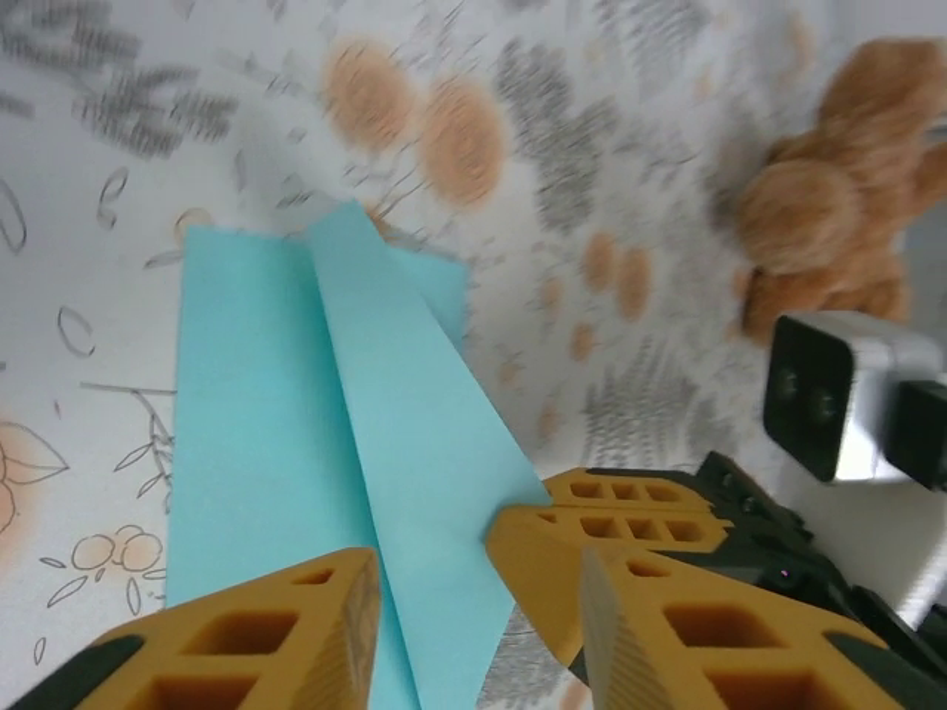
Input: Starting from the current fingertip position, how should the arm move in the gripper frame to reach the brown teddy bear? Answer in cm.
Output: 20.7 right / 1.7 up / 27.1 forward
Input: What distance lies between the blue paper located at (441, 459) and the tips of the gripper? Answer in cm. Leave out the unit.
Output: 6.8
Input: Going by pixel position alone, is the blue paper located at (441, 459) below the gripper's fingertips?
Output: no
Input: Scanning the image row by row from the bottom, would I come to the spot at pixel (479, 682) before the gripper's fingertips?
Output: yes
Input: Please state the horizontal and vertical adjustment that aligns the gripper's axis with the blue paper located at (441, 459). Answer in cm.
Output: 1.0 left / 2.3 down
